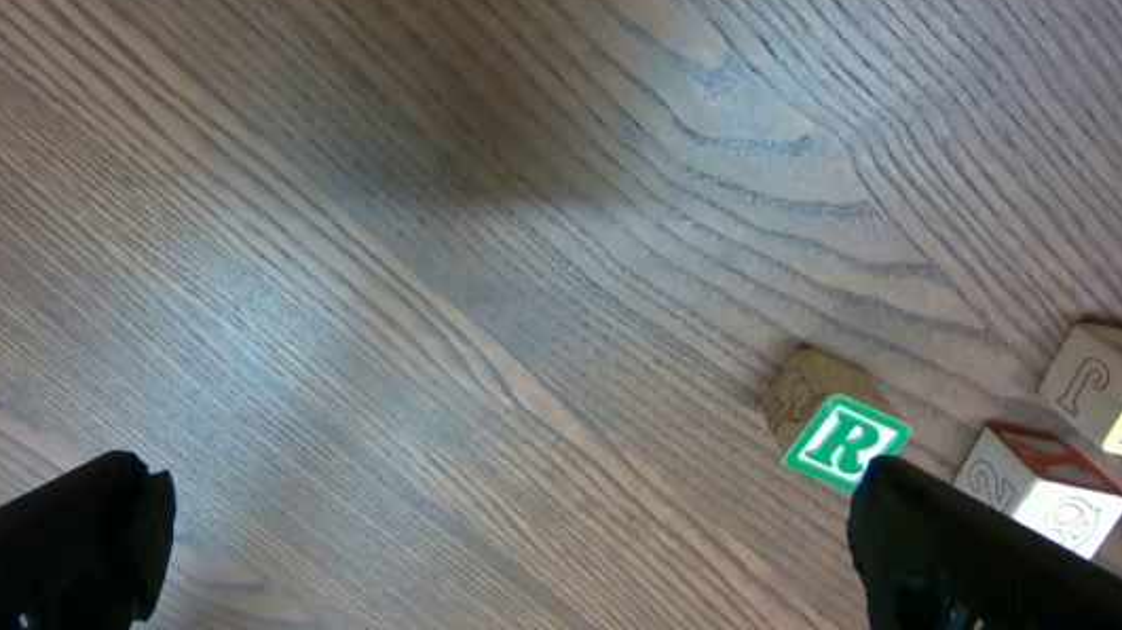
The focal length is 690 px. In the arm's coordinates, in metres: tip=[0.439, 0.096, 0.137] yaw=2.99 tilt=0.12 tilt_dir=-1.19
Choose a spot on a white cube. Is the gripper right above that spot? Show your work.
White cube: at (1101, 383)
Where the gripper would land: (512, 204)
Gap right in the image ~ 0.186 m
Gap up in the image ~ -0.046 m
Image right, in the arm's axes = (cos(yaw), sin(yaw)) = (cos(2.99), sin(2.99)) = (-0.989, 0.151)
Image up, in the arm's axes = (-sin(yaw), cos(yaw)) = (-0.151, -0.989)
Move = gap right * image right + gap up * image up = 0.186 * (-0.989, 0.151) + (-0.046) * (-0.151, -0.989) = (-0.177, 0.074) m
New position = tip + move = (0.439, 0.096) + (-0.177, 0.074) = (0.262, 0.170) m
Distance to move = sqrt((-0.177)**2 + 0.074**2) = 0.192 m
Lined up (within 0.02 m)? 0.192 >= 0.02, so no
